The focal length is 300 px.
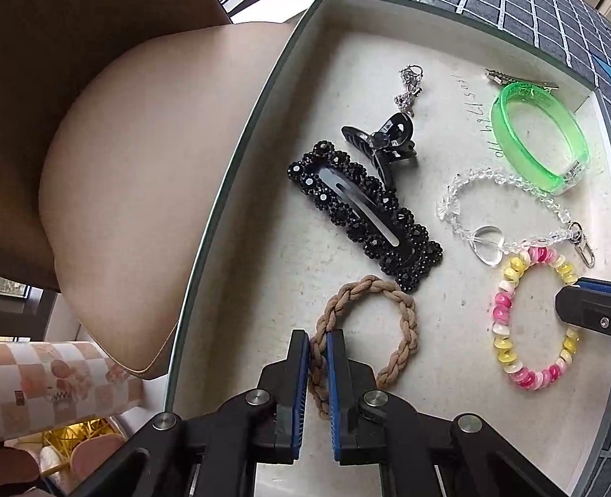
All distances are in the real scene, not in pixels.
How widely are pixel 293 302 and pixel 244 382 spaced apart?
44mm

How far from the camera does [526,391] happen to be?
0.112 metres

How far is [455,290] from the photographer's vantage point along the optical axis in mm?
127

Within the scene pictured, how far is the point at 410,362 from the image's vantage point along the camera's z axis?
123mm

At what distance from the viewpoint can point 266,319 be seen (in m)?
0.134

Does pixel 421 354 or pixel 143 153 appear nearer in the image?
pixel 421 354

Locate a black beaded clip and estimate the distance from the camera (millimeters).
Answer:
[365, 216], 133 millimeters

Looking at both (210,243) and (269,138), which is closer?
(210,243)

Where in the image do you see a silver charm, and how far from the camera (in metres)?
(408, 88), 0.150 metres

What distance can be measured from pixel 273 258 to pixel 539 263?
139 millimetres

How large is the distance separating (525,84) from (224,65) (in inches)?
13.44

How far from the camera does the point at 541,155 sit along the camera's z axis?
0.456ft

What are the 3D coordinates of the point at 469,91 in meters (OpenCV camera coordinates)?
(0.102, -0.100, 0.152)

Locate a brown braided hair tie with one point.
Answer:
(394, 313)

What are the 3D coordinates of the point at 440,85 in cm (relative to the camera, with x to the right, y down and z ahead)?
(8.2, -10.1, 15.4)

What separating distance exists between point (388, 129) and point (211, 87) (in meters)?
0.287

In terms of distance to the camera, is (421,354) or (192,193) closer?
(421,354)

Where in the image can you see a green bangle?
[535,142]

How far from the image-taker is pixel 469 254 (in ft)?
0.427

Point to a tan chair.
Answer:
[96, 147]

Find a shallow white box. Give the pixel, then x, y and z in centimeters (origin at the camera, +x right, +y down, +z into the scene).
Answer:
(237, 161), at (-2.8, -3.6, 11.8)

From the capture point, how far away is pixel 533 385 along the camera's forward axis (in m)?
0.108

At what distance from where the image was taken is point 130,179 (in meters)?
0.303
